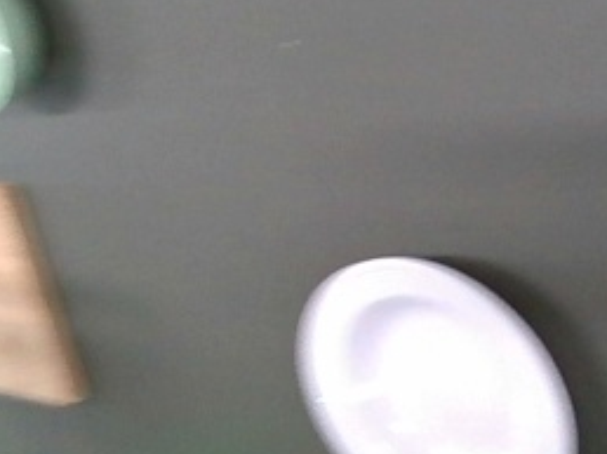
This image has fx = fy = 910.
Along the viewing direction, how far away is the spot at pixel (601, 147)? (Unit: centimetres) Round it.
Looking through the camera, the spot at pixel (601, 147) is about 51 centimetres away.
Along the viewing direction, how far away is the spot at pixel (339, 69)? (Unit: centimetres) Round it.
Looking through the camera, the spot at pixel (339, 69) is about 63 centimetres away.
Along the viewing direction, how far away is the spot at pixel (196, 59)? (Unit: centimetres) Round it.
Looking through the camera, the spot at pixel (196, 59) is about 72 centimetres away.
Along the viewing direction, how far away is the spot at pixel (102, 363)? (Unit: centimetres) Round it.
Looking through the camera, the spot at pixel (102, 363) is about 97 centimetres away.
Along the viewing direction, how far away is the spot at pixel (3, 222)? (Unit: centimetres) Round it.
Looking through the camera, the spot at pixel (3, 222) is about 97 centimetres away.
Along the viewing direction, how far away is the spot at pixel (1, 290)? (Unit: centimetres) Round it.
Looking through the camera, the spot at pixel (1, 290) is about 103 centimetres away.
